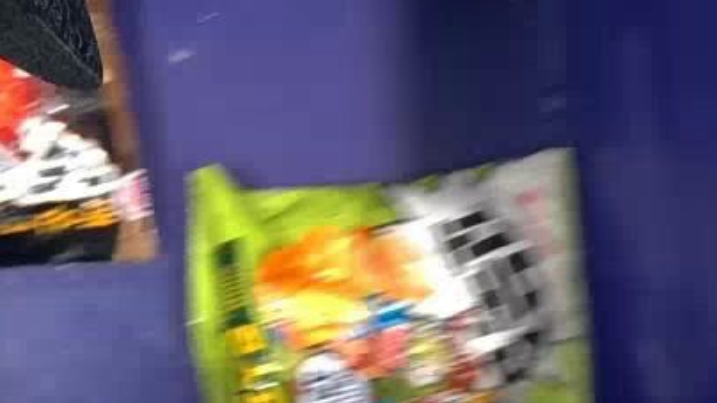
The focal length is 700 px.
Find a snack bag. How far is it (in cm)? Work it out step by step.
Location: (357, 308)
Edge pixels: (190, 318), (583, 284)
Size in the image = sqrt((583 - 190)^2 + (318 - 284)^2) = 394 px
Real size ≈ 23.0 cm
Depth = focal length * real size / size in the image = 700 * 23.0 / 394 = 40.9 cm
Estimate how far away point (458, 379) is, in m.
0.400
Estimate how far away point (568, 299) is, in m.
0.419
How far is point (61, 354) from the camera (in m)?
0.393
